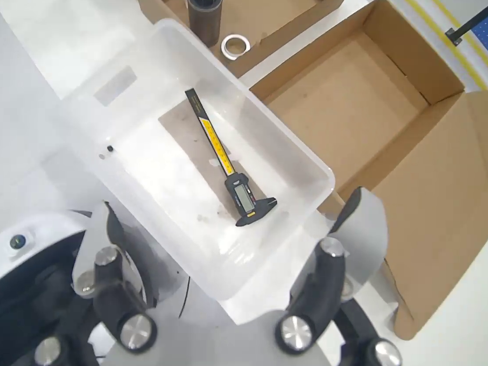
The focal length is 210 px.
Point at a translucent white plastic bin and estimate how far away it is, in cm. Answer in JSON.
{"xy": [118, 108], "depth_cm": 30.8}
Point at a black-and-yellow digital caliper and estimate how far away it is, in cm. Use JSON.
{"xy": [251, 208], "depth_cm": 31.2}
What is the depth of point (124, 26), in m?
0.354
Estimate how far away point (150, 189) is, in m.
0.324
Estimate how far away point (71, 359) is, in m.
0.063
